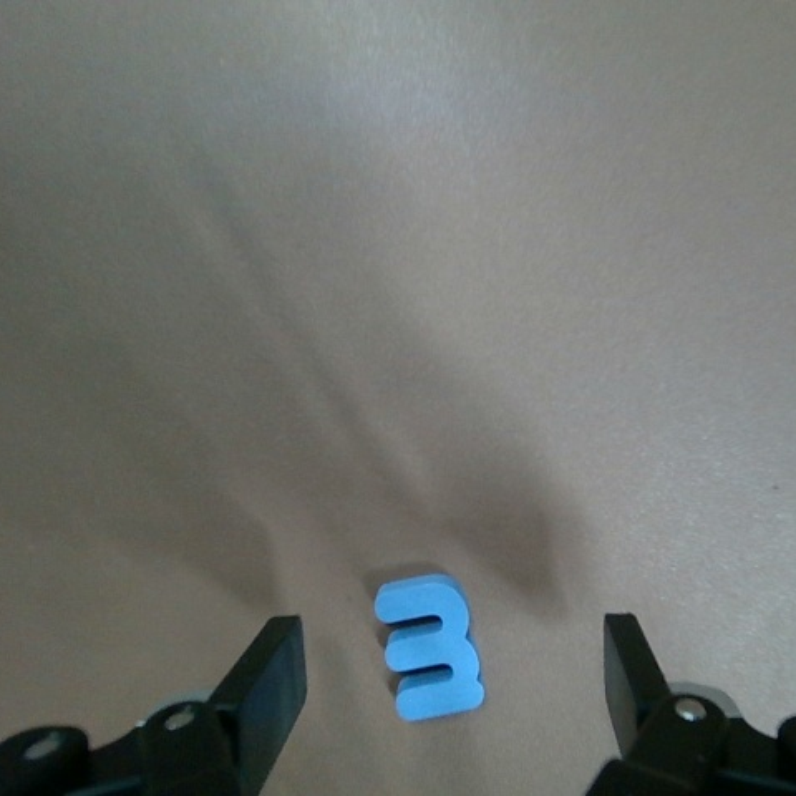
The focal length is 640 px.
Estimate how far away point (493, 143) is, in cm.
17.2
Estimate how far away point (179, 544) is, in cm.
17.5
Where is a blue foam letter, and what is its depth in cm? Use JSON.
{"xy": [428, 645], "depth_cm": 17.1}
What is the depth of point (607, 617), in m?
0.148
